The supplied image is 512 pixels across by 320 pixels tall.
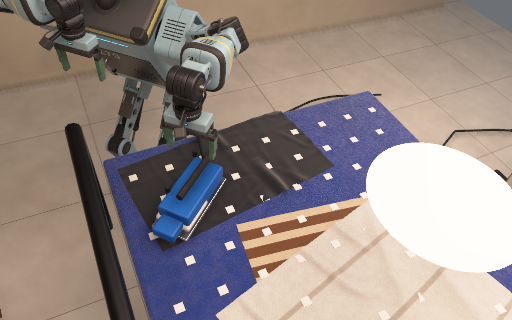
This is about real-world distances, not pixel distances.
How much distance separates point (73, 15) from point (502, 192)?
109.5 cm

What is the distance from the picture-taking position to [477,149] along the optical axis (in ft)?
9.115

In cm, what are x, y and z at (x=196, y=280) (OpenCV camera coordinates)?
(-15.8, 32.1, 108.5)

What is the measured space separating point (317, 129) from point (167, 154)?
0.557 m

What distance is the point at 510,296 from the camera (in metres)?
1.125

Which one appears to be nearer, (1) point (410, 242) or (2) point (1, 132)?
(1) point (410, 242)

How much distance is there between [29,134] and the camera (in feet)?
8.338

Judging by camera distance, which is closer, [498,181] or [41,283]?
[498,181]

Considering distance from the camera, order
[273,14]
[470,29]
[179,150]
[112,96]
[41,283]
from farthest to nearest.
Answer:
[470,29] > [273,14] > [112,96] > [41,283] > [179,150]

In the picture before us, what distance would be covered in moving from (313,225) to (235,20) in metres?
0.634

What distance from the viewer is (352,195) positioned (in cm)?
132.4

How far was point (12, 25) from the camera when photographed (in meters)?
2.539

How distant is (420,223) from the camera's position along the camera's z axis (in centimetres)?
77.5

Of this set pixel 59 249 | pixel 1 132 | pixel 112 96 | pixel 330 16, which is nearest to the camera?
pixel 59 249

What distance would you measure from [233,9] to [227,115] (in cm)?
92.1

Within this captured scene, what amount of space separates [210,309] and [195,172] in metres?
0.385

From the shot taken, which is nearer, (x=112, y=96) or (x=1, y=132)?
(x=1, y=132)

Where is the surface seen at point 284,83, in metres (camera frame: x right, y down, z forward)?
(0.217, -0.583, 3.105)

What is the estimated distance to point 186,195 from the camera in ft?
3.859

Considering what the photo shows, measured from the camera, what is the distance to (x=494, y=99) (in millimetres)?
3182

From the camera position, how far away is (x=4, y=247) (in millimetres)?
2019

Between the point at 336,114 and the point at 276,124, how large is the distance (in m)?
0.251

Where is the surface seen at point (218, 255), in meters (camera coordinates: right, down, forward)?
(-0.105, 0.267, 1.140)
